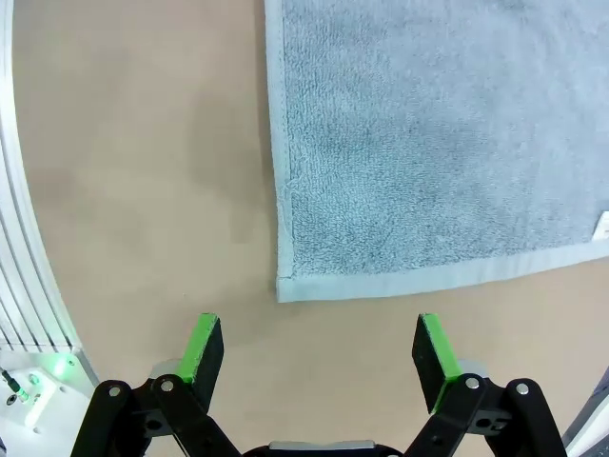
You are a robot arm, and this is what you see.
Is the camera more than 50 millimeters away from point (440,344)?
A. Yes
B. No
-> A
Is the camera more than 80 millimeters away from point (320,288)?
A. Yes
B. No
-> A
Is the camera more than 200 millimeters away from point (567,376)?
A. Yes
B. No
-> A
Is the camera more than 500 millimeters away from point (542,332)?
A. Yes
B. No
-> B
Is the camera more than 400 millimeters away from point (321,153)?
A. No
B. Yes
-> A
